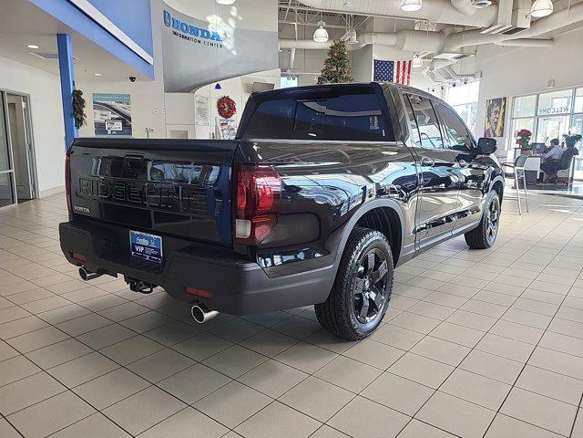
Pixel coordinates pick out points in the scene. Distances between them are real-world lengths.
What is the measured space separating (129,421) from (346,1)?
33.2 ft

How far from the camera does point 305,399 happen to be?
2102mm

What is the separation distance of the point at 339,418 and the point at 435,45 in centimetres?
1521

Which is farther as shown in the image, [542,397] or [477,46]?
[477,46]

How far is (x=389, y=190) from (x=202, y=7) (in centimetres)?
1179

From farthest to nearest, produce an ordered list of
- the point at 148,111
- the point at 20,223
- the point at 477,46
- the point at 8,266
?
the point at 477,46 → the point at 148,111 → the point at 20,223 → the point at 8,266

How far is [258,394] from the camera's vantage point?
84.3 inches

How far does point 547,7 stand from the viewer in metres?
8.84

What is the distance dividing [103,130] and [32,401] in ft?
33.7

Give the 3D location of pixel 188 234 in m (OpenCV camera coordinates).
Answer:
(-0.50, 0.07, 2.13)

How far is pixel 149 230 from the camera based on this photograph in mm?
2291

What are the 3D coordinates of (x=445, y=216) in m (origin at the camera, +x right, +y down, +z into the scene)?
(1.27, -0.02, 3.60)

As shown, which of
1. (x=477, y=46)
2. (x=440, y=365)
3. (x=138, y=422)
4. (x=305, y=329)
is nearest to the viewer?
(x=138, y=422)

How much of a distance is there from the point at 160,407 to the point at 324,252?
1.07 meters

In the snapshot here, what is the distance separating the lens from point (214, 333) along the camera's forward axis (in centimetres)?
282

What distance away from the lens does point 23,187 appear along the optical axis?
30.2ft

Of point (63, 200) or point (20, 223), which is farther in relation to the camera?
point (63, 200)

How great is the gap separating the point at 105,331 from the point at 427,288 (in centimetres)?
252

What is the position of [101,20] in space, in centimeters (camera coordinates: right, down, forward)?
(-296, -309, 683)

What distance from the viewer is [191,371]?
2.35 metres

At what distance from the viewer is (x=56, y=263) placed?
445 cm

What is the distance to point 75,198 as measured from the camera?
8.92ft

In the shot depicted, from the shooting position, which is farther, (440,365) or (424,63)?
(424,63)
